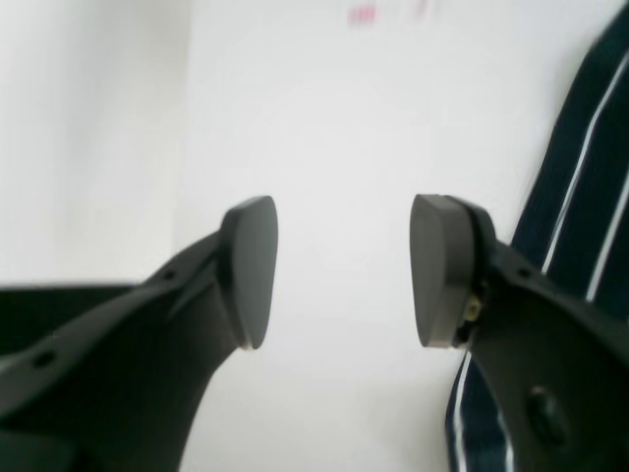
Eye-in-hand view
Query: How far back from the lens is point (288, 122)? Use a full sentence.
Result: Point (288, 122) is at a depth of 294mm.
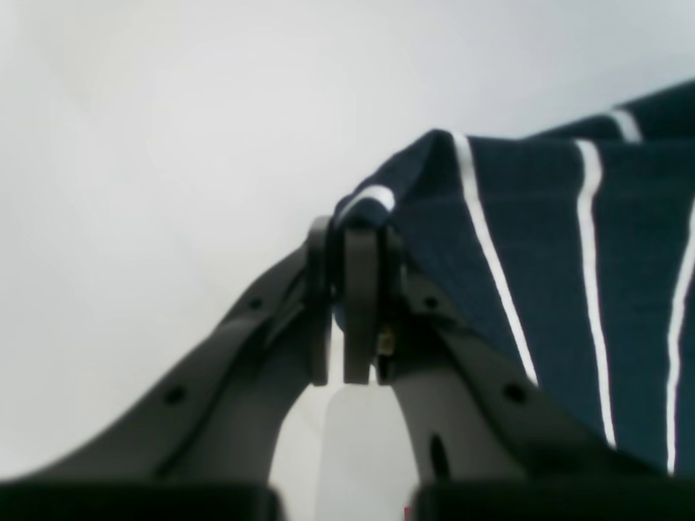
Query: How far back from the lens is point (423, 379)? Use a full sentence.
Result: Point (423, 379) is at a depth of 85mm.
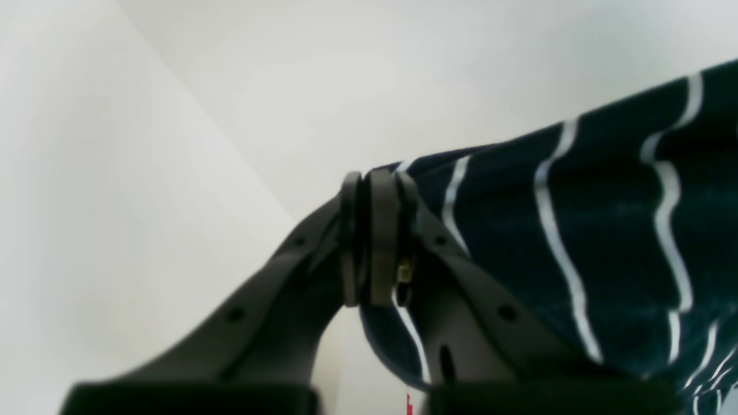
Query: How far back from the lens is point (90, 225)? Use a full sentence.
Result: Point (90, 225) is at a depth of 404mm.
